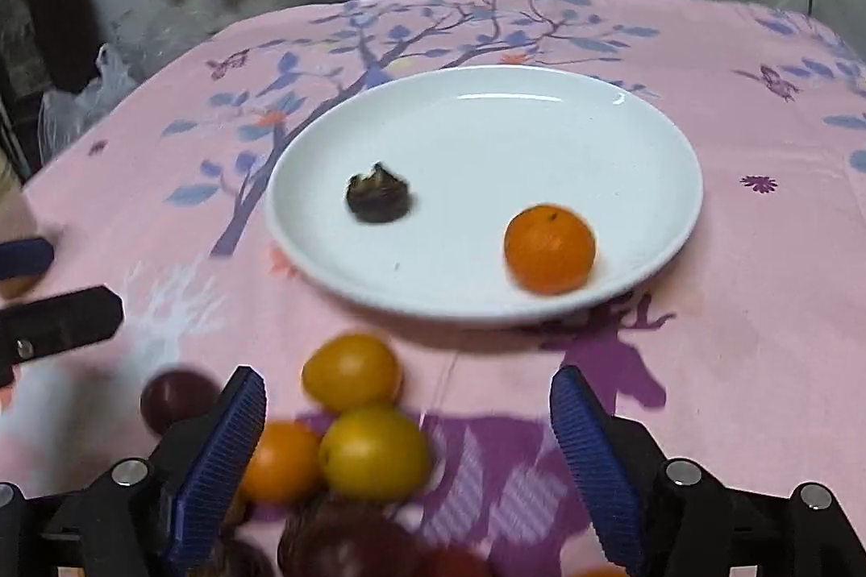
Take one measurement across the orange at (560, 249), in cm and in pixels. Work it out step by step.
Real span ≈ 4.2 cm
Endpoints: (504, 249), (595, 249)
Apparent span = 595 - 504 = 91 px
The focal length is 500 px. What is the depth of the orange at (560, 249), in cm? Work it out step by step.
Depth = focal length * real span / apparent span = 500 * 4.2 / 91 = 23.1 cm
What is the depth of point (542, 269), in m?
0.21
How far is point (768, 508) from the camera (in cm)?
6.0
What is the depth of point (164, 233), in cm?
33.1
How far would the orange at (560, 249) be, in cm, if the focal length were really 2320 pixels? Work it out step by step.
Depth = focal length * real span / apparent span = 2320 * 4.2 / 91 = 107.1 cm
